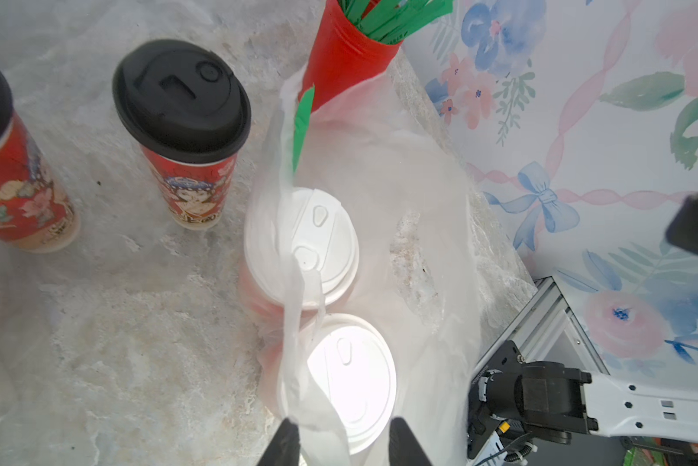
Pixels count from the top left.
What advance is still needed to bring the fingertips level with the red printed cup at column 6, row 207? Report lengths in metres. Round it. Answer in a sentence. In the gripper's forward direction, the gap from the tips to the red printed cup at column 6, row 207 measures 0.14 m.
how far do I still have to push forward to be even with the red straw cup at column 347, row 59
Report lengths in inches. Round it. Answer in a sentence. Moving straight along its axis, the tool tip reaches the level of the red straw cup at column 347, row 59 after 15 in.
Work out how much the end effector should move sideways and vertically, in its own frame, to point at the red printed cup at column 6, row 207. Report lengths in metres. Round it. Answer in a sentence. The sideways and vertical offset from the gripper's axis to the red printed cup at column 6, row 207 is 0.24 m left and 0.03 m up.
